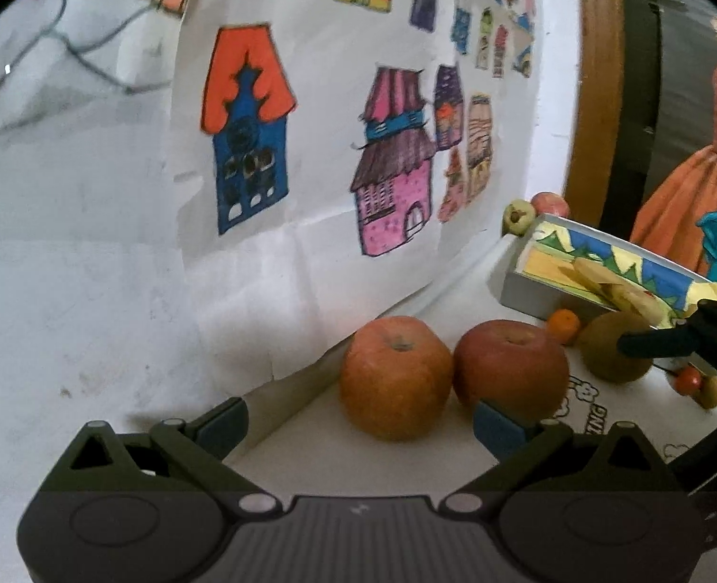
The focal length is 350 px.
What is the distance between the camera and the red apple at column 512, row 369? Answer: 0.163m.
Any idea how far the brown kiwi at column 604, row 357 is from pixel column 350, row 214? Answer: 0.206m.
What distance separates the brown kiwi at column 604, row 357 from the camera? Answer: 0.210m.
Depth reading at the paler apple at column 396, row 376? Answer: 0.159m.
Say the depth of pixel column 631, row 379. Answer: 0.197m.
